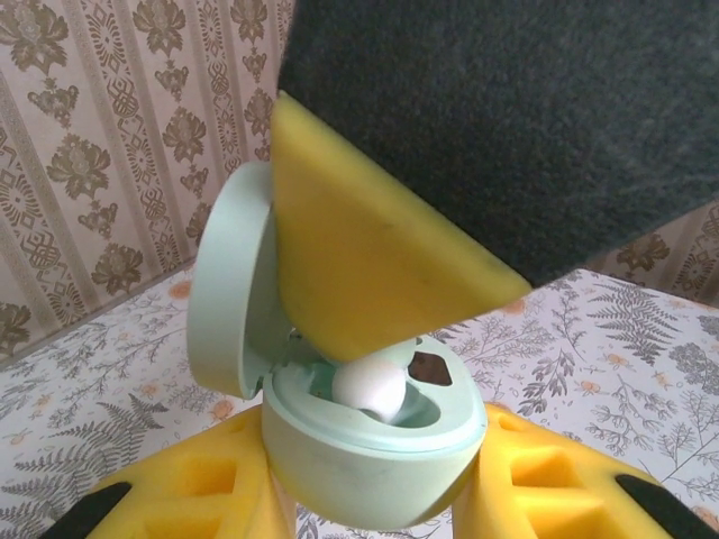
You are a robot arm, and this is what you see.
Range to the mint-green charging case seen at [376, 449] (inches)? 2.4 in
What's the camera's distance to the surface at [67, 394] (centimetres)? 41.9 cm
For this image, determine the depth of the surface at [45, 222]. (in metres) 0.476 m
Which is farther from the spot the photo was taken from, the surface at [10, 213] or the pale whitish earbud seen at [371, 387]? The surface at [10, 213]
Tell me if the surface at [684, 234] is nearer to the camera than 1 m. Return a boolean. True
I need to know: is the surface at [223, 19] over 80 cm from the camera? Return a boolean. False
